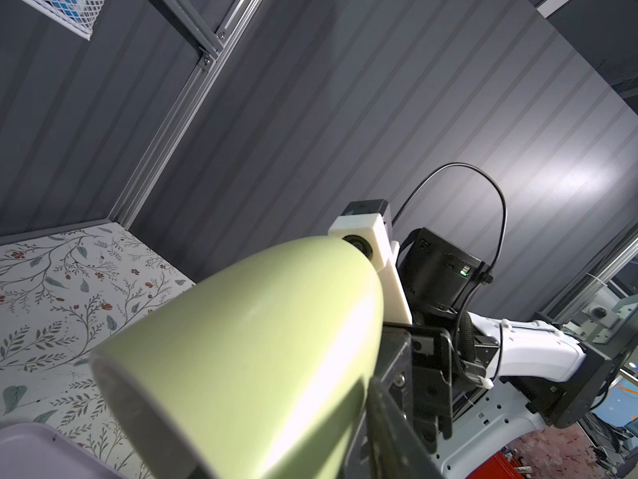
Between the spot at column 414, row 204 and the spot at column 81, row 276, the one closer to the camera is the spot at column 81, row 276.
From the camera's viewpoint, the farther of the spot at column 56, row 48 and the spot at column 569, row 244 is the spot at column 569, row 244.
From where the picture was taken, the spot at column 505, row 106 is about 619 millimetres away.
From the lens, the spot at column 178, row 222 is about 696 millimetres away.
